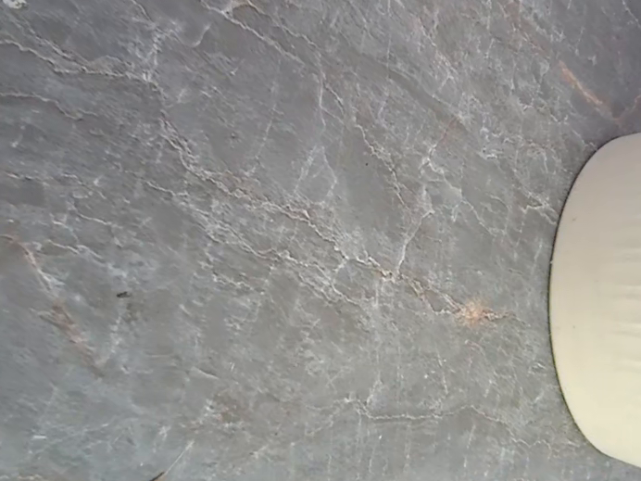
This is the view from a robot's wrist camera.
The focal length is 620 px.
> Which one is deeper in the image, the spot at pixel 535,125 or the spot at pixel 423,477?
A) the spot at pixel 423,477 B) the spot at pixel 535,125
B
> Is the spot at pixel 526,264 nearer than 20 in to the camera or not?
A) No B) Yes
B
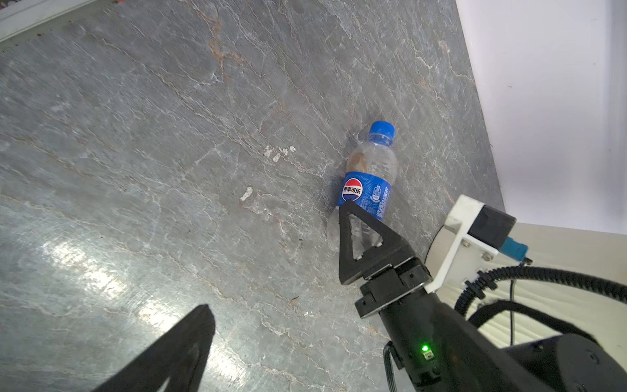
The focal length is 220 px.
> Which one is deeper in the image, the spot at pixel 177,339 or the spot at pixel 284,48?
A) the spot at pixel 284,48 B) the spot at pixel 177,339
A
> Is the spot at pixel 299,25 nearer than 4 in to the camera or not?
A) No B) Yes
A
